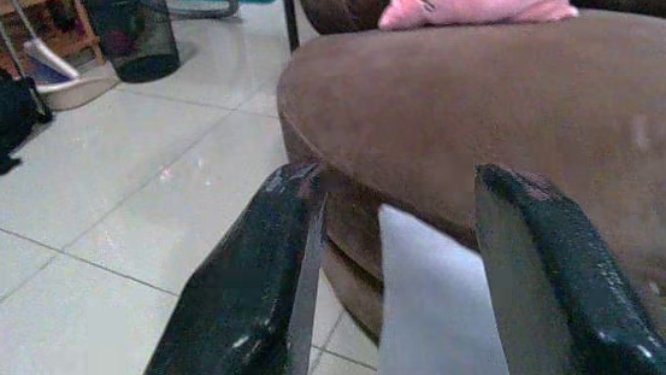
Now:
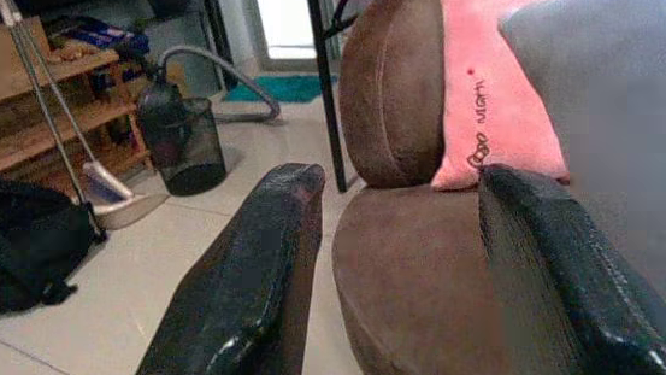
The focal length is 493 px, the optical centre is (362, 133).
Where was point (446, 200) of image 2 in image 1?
[394, 37]
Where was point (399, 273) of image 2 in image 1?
[341, 90]
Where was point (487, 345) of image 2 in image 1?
[421, 139]
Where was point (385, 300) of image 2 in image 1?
[326, 113]
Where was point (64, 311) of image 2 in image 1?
[8, 182]
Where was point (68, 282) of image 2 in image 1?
[11, 156]
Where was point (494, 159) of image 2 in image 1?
out of view
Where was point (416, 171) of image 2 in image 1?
[365, 14]
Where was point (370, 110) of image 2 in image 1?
out of view
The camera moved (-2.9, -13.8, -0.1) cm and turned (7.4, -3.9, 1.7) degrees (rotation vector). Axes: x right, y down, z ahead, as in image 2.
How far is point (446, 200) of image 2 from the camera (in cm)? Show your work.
Same point in image 1: (394, 37)
Lens distortion: small
With the camera's turn undone = (394, 37) rotated by (-7.4, 3.9, -1.7) degrees = (425, 100)
Shift in y = 100 - 200 = -100 px
Pixels from centre = 100 - 133 = -33 px
Depth = (focal length · move down - pixels from centre · move ahead) / shift = (493 · (-13.8) - (-33) · (-0.1)) / (-100) = (-6803.4 - 3.3) / (-100) = -6806.7 / (-100) = 68.1 cm
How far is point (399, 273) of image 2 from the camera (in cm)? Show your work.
Same point in image 1: (341, 90)
Lens distortion: small
With the camera's turn undone = (341, 90) rotated by (-7.4, 3.9, -1.7) degrees = (374, 154)
Shift in y = 154 - 273 = -119 px
Pixels from centre = 154 - 133 = 21 px
Depth = (focal length · move down - pixels from centre · move ahead) / shift = (493 · (-13.8) - 21 · (-0.1)) / (-119) = (-6803.4 - (-2.1)) / (-119) = -6801.3 / (-119) = 57.2 cm
